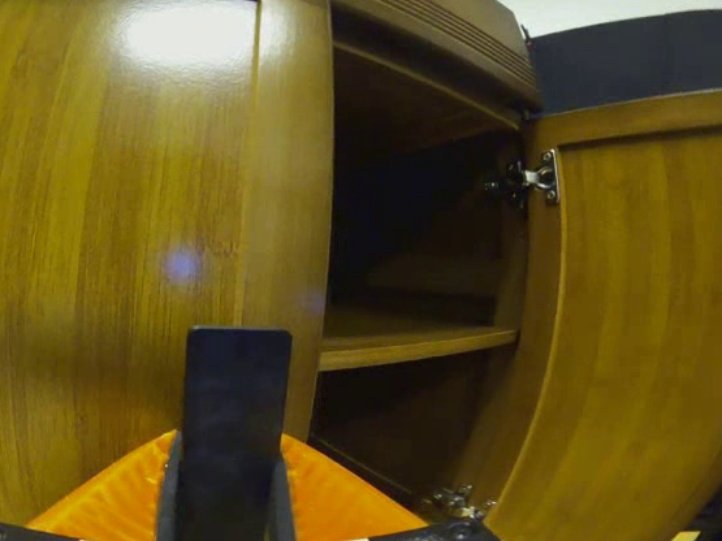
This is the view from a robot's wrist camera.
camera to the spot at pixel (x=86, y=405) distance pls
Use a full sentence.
From where the picture was taken, the spot at pixel (x=86, y=405) is about 118 mm away.

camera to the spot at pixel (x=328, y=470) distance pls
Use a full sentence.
From where the picture was taken, the spot at pixel (x=328, y=470) is about 111 mm away.

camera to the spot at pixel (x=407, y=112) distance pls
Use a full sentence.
From where the picture was taken, the spot at pixel (x=407, y=112) is about 335 mm away.

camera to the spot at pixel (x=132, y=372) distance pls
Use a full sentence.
From where the picture was taken, the spot at pixel (x=132, y=372) is about 126 mm away.

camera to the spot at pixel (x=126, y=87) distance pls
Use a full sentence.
From where the picture was taken, the spot at pixel (x=126, y=87) is about 120 mm away.

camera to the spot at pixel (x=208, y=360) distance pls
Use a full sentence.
From where the picture was taken, the spot at pixel (x=208, y=360) is about 113 mm away.

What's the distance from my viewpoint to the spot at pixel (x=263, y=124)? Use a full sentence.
The spot at pixel (x=263, y=124) is at a depth of 148 mm.

